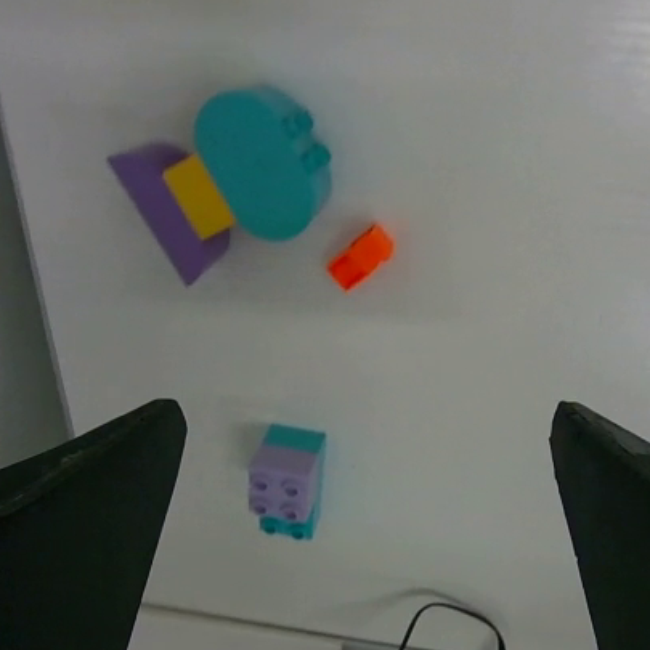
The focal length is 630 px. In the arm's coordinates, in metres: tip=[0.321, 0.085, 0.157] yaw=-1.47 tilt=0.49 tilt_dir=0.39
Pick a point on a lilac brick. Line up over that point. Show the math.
Lilac brick: at (138, 169)
Where the gripper would land: (427, 240)
Error right in the picture ≈ -0.120 m
Error up in the picture ≈ 0.036 m
Picture right, in the arm's axes = (cos(yaw), sin(yaw)) = (cos(-1.47), sin(-1.47)) = (0.101, -0.995)
Picture up, in the arm's axes = (-sin(yaw), cos(yaw)) = (0.995, 0.101)
Move = error right × picture right + error up × picture up = -0.120 × (0.101, -0.995) + 0.036 × (0.995, 0.101) = (0.024, 0.123) m
Target = tip + move = (0.321, 0.085) + (0.024, 0.123) = (0.345, 0.208) m
Length of the move = √(0.024² + 0.123²) = 0.125 m
Lined up before moving (within 0.02 m)? 0.125 ≥ 0.02, so no
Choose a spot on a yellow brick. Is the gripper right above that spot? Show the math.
Yellow brick: at (196, 193)
Where the gripper would land: (427, 240)
Error right in the picture ≈ -0.095 m
Error up in the picture ≈ 0.026 m
Picture right, in the arm's axes = (cos(yaw), sin(yaw)) = (cos(-1.47), sin(-1.47)) = (0.101, -0.995)
Picture up, in the arm's axes = (-sin(yaw), cos(yaw)) = (0.995, 0.101)
Move = error right × picture right + error up × picture up = -0.095 × (0.101, -0.995) + 0.026 × (0.995, 0.101) = (0.016, 0.097) m
Target = tip + move = (0.321, 0.085) + (0.016, 0.097) = (0.337, 0.182) m
Length of the move = √(0.016² + 0.097²) = 0.098 m
Lined up (within 0.02 m)? 0.098 ≥ 0.02, so no
